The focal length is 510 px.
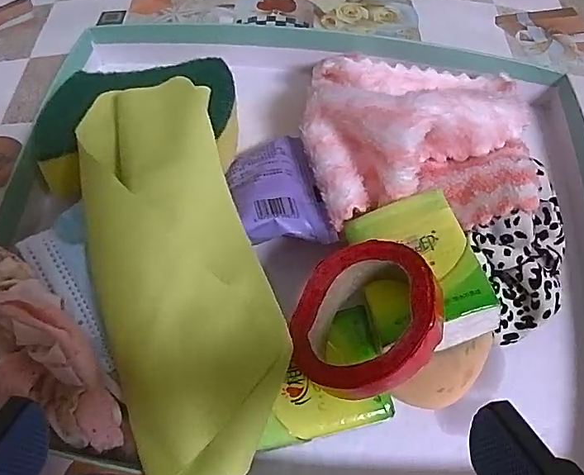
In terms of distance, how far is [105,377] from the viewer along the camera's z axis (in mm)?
171

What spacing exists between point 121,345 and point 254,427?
0.181 feet

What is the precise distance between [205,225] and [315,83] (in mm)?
99

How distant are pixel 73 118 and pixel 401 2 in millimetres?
240

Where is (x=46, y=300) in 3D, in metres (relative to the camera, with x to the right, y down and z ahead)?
(-0.084, 0.021, 0.159)

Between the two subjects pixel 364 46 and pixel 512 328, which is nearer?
pixel 512 328

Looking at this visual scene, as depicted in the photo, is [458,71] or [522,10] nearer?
[458,71]

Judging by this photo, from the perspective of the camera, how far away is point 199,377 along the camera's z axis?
0.554ft

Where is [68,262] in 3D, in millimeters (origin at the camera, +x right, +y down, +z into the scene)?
(-87, 9, 185)

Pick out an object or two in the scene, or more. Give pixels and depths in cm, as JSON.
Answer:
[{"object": "lime cloth", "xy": [176, 282], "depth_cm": 18.1}, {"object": "red tape roll", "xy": [366, 311], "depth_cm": 19.8}, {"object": "fluffy pink towel", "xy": [403, 121], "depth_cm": 20.3}, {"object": "pink scrunchie", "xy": [40, 332], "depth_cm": 14.9}]

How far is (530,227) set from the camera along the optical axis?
0.681ft

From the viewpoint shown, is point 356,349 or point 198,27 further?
point 198,27

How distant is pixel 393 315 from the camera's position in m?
0.185

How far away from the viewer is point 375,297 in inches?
7.60

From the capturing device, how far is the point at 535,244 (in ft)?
0.707

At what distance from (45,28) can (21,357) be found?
0.877 ft

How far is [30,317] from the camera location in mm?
151

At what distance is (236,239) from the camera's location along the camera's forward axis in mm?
198
